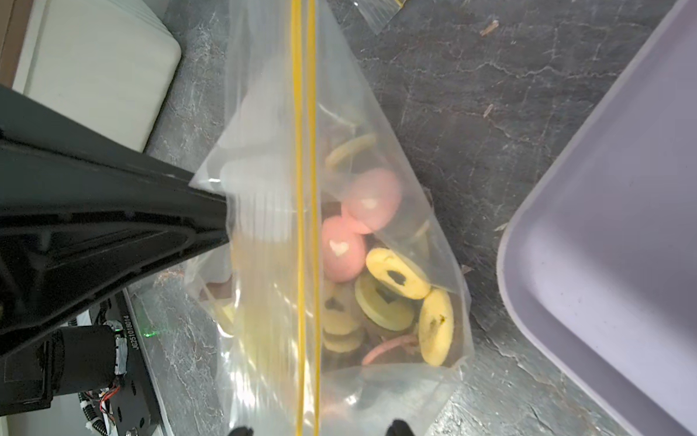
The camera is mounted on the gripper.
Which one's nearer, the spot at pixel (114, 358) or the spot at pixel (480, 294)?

spot at pixel (480, 294)

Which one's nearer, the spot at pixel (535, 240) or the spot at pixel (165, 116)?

spot at pixel (535, 240)

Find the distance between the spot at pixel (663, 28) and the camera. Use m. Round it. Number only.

0.16

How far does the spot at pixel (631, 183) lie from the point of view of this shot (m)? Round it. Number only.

0.16

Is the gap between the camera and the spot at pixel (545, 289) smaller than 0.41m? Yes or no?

yes

